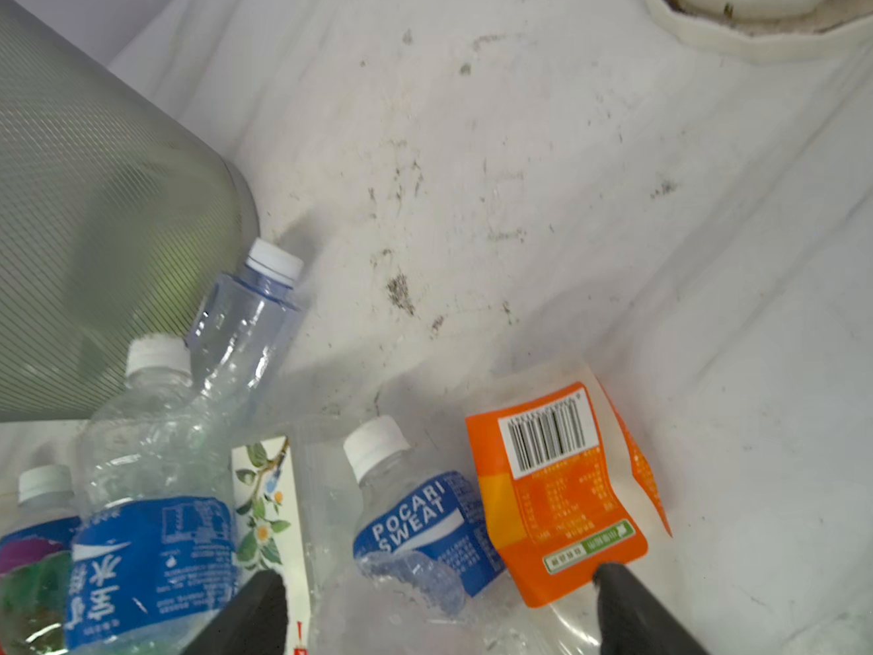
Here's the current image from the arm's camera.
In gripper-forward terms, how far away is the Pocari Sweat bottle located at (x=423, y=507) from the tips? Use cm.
7.8 cm
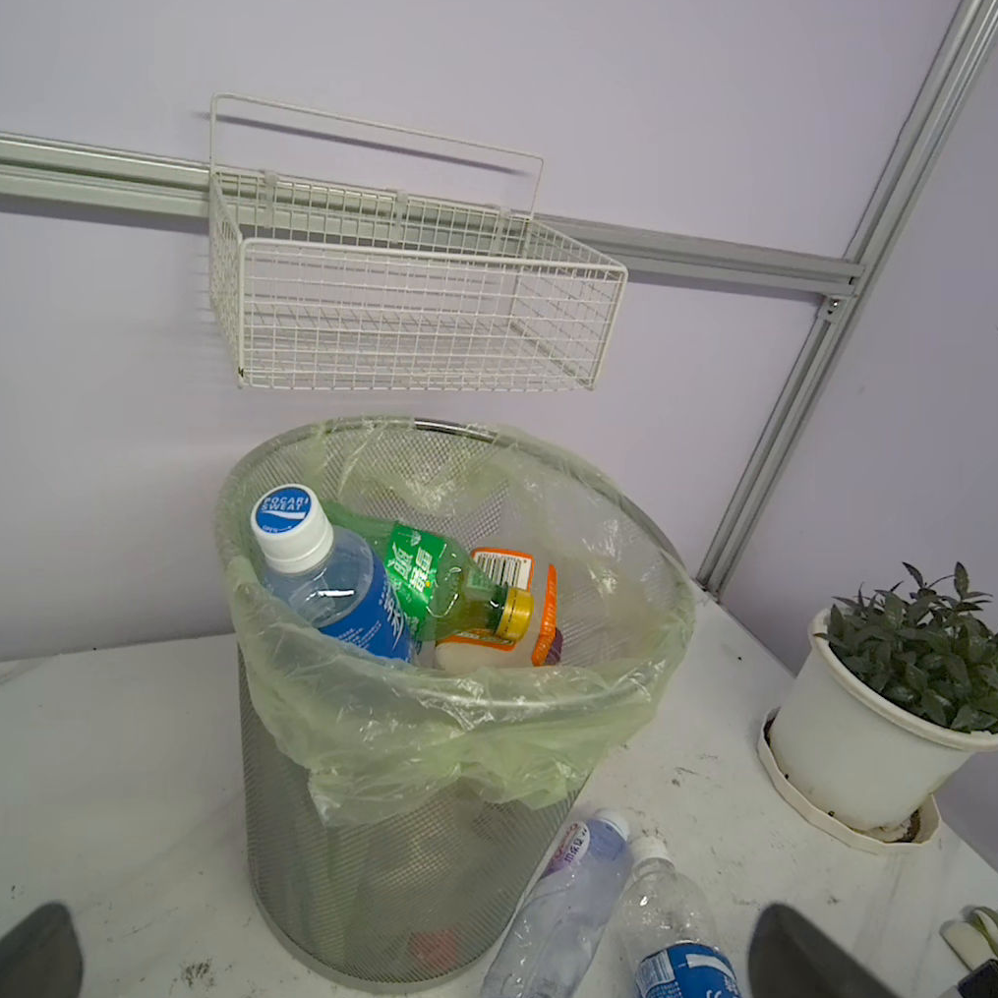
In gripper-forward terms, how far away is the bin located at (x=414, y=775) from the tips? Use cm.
15.1 cm
